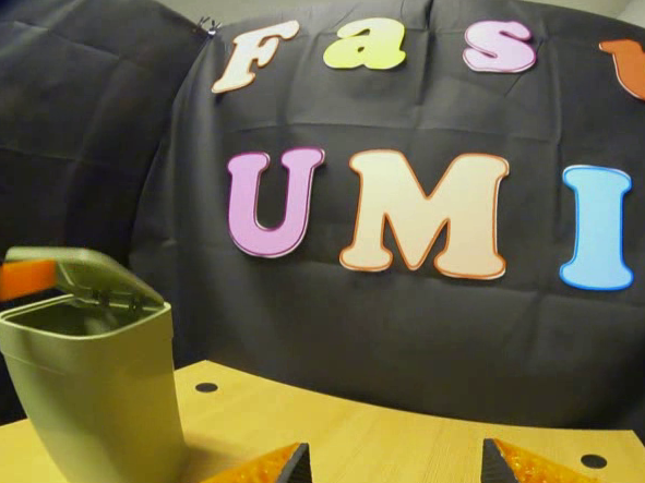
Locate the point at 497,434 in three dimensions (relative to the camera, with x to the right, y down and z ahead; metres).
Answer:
(0.308, 0.385, 0.500)

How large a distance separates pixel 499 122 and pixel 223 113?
2.553 ft

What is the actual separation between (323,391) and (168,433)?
1.446ft

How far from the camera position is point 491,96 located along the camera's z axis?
0.684 metres

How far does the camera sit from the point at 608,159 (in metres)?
0.537

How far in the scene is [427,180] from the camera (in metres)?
0.696

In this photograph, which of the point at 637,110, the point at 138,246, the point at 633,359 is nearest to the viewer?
the point at 633,359

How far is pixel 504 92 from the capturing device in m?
0.674

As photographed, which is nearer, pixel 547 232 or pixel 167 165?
pixel 547 232

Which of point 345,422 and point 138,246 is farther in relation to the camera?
point 138,246

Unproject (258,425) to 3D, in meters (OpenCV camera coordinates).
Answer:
(-0.127, 0.354, 0.547)

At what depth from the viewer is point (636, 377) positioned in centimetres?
44.7

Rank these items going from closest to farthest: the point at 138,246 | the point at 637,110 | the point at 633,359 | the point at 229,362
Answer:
the point at 633,359 < the point at 637,110 < the point at 229,362 < the point at 138,246

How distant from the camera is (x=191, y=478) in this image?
1.205 ft

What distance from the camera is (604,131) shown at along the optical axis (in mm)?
553

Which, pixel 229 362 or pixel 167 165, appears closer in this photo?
pixel 229 362

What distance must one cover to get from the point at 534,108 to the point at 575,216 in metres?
0.291

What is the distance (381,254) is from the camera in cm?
70.7

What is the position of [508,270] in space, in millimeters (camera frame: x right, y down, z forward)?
(337, 50, 594)

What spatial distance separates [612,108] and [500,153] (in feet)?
1.035

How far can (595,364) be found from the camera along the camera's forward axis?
489mm

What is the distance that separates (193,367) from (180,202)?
544 mm

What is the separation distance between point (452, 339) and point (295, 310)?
1.143ft
